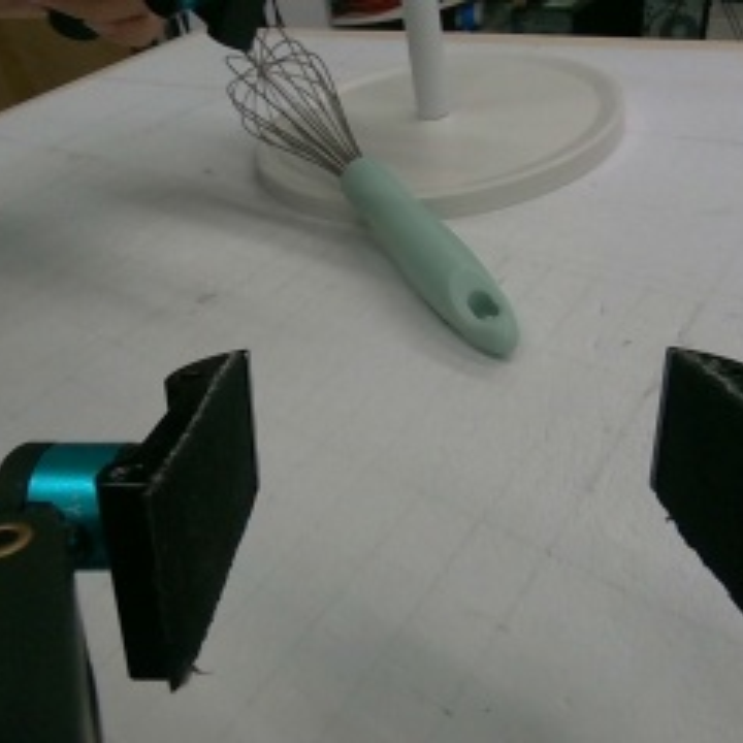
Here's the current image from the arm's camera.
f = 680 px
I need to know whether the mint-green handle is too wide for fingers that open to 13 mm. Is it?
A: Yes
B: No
A
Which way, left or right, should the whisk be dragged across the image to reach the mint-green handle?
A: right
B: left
A
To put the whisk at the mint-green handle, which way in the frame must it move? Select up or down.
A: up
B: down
B
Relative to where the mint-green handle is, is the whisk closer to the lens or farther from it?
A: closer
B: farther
B
